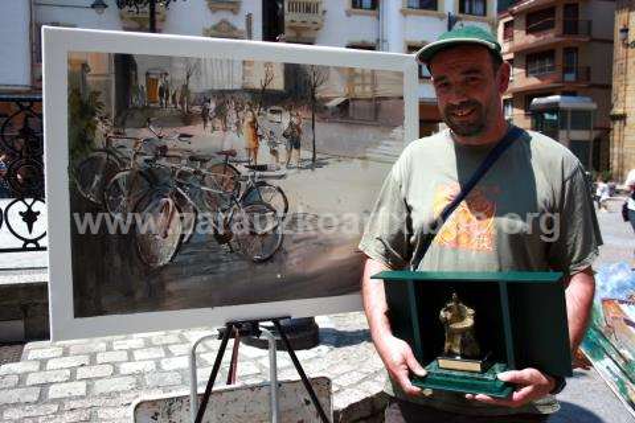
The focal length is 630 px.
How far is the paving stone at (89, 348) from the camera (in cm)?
477.9
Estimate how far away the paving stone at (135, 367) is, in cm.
435.5
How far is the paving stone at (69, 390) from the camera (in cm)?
392.1
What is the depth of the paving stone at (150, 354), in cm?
466.0
